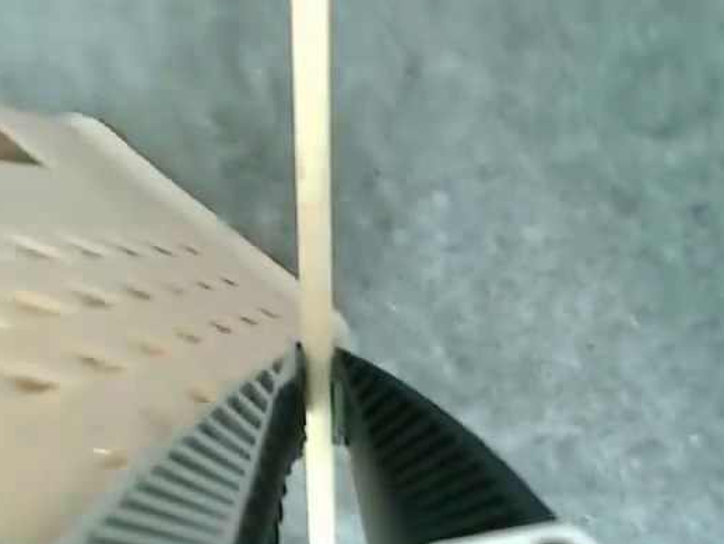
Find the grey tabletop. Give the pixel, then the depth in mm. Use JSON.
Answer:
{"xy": [597, 213], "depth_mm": 168}

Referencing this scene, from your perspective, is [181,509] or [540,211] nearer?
[181,509]

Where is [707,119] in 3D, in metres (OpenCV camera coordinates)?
(0.086, -0.038, 0.159)

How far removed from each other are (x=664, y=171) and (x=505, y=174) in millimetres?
40

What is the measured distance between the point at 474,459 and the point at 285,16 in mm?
129

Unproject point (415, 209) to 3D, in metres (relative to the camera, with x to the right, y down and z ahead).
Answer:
(0.015, -0.017, 0.176)

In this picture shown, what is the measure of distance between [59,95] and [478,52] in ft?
0.403

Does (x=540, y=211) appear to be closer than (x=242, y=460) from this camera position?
No

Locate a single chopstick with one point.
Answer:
[310, 141]

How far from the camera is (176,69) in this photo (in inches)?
7.09

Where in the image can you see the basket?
[66,309]

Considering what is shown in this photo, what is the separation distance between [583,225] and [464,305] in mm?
38

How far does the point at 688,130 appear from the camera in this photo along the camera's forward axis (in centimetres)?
16.0

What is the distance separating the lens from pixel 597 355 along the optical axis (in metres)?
0.175

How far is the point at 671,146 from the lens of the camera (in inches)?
6.35

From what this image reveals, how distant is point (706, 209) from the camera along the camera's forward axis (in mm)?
163

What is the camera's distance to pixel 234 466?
0.314ft

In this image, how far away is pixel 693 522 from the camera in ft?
0.585

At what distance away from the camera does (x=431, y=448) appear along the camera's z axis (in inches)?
3.94
